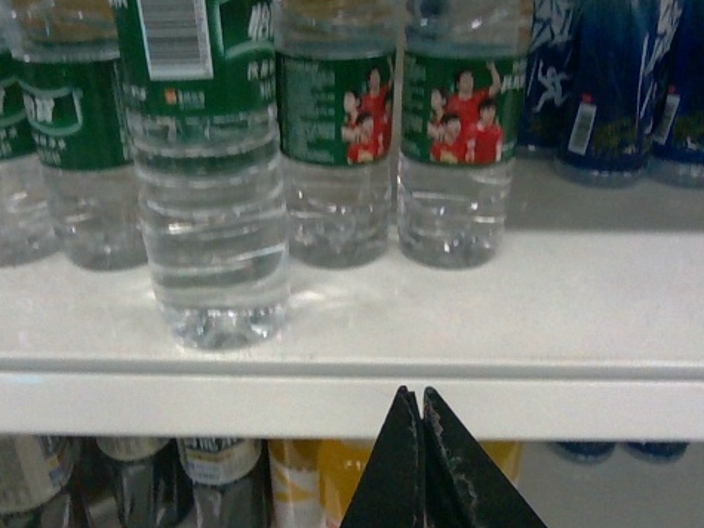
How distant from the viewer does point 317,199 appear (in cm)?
32.3

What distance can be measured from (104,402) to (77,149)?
0.126m

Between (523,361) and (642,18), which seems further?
(642,18)

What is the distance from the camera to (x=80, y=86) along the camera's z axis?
0.927 ft

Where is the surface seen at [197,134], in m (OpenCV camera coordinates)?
(-0.057, -0.048, 0.219)

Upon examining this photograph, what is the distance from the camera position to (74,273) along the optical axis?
338 mm

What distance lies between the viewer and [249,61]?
0.213m

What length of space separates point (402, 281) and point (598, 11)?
0.249 meters

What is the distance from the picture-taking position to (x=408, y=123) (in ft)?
1.024

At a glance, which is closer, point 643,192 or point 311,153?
point 311,153

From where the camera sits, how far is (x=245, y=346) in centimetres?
27.6

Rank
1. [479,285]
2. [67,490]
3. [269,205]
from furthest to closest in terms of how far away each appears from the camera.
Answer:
[67,490] > [479,285] > [269,205]

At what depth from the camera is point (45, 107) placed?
28.8 centimetres

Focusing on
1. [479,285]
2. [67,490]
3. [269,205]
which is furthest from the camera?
[67,490]

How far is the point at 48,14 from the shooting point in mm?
269

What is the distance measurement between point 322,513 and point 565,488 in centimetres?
27.5

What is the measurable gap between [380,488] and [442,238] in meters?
0.269

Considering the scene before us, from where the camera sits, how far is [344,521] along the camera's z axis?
2.76 inches

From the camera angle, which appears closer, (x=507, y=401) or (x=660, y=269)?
(x=507, y=401)

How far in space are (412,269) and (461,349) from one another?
7.6 centimetres

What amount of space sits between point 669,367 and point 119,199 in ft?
0.942

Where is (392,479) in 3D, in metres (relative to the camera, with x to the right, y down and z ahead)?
(0.005, 0.028, 0.076)

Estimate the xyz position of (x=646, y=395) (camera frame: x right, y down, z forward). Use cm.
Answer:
(13.4, 6.0, 26.7)
